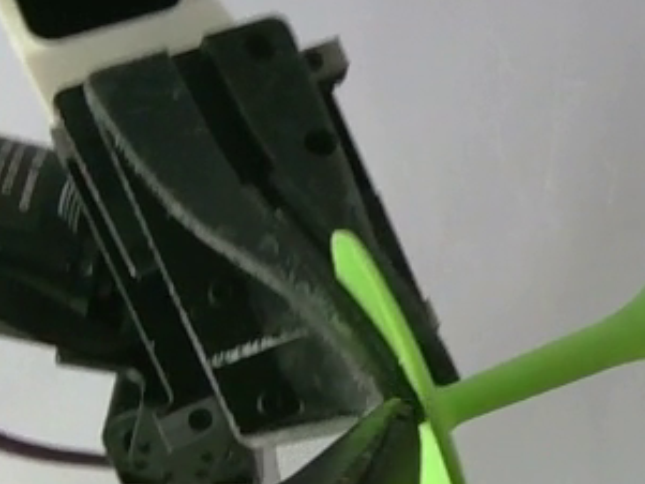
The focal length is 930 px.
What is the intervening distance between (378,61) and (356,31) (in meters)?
0.032

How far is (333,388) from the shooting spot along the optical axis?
215 mm

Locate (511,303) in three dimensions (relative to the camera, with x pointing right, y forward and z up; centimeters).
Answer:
(18.2, 88.2, -5.9)

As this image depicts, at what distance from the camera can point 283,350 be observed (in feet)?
0.772

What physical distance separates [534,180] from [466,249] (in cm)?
9.3

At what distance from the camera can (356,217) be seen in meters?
0.219

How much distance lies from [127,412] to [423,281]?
21.20 inches

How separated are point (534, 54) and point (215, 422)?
2.259ft

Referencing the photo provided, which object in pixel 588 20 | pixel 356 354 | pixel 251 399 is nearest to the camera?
pixel 356 354

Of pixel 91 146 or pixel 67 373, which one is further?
pixel 67 373

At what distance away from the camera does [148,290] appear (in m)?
0.262

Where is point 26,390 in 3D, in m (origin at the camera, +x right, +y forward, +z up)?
(-0.255, 0.904, -0.135)

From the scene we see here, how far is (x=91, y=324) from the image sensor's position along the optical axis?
0.343 m

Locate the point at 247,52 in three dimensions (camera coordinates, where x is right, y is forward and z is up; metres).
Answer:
(-0.017, 0.250, 0.048)

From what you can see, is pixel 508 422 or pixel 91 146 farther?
pixel 508 422

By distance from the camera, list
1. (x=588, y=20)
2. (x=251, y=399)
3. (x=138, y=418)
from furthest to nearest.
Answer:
(x=588, y=20) → (x=138, y=418) → (x=251, y=399)

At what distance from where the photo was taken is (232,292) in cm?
24.5

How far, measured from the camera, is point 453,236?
34.54 inches

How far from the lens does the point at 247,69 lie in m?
0.247

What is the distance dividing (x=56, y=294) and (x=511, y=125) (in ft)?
2.025

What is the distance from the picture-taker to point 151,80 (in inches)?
9.63

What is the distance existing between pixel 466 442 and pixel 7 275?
64.5 centimetres
